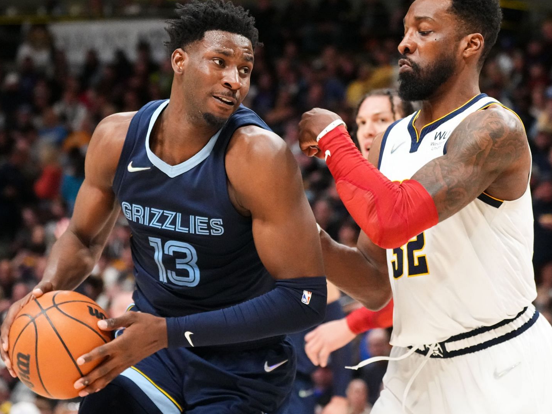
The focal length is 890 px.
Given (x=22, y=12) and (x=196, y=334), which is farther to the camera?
(x=22, y=12)

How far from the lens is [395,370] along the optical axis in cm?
379

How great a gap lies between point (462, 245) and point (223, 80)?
115 cm

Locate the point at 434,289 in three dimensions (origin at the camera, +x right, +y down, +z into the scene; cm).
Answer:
(64, 33, 356)

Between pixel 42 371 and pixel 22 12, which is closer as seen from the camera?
pixel 42 371

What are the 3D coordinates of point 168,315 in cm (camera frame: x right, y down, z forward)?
(-43, 44, 357)

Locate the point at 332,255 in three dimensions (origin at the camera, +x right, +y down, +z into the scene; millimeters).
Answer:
(254, 217, 3962)

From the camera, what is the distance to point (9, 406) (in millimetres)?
9547

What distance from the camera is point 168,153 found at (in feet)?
11.7

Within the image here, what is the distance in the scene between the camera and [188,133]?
354 centimetres

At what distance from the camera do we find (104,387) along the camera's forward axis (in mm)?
3495

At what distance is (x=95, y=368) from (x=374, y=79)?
1128 cm

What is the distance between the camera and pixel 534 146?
1158cm

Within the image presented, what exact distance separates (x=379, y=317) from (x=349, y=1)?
13.8 meters

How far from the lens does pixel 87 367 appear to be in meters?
3.19

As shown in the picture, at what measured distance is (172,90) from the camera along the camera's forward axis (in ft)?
12.3

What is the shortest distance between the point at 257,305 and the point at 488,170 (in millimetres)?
1019

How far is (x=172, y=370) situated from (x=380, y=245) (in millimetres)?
981

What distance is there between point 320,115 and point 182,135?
1.90 feet

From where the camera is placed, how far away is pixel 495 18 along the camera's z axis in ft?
12.4

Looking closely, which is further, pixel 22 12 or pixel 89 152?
pixel 22 12
